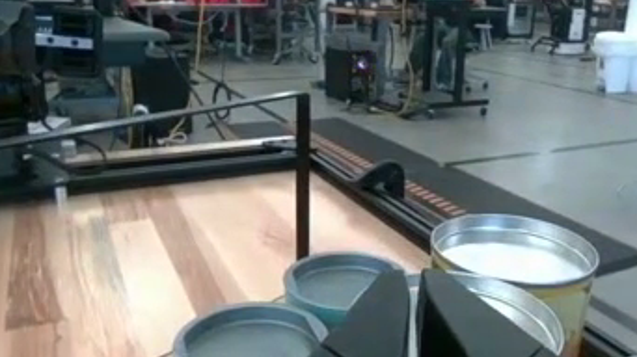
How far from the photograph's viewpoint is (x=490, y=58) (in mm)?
6232

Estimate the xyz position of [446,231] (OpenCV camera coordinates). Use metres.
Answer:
(0.056, 0.023, 0.260)

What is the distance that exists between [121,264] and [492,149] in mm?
4282

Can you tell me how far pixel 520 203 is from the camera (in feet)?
11.88

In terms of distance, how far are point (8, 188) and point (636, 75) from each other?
5.62m

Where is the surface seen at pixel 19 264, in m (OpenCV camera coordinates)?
(-0.270, 0.079, 0.558)

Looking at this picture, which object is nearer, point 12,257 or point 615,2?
point 12,257

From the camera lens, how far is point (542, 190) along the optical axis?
383.5cm

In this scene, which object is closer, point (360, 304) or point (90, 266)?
point (360, 304)

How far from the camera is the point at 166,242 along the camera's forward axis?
613 mm

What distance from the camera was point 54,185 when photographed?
2.357ft

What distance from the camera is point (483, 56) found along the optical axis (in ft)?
20.59

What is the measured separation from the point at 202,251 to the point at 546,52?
606.2 centimetres

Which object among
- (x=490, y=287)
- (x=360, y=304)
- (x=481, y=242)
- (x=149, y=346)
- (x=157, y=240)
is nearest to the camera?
(x=360, y=304)

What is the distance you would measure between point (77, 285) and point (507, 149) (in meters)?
4.36

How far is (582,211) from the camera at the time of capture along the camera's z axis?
3.49 meters

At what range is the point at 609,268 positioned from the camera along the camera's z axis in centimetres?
281.8

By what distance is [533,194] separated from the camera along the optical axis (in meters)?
3.76

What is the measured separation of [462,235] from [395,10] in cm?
534.3

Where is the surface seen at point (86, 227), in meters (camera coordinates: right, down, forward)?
(-0.243, 0.052, 0.647)

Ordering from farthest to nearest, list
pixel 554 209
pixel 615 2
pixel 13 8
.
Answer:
pixel 615 2
pixel 554 209
pixel 13 8

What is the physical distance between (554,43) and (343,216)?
5787mm
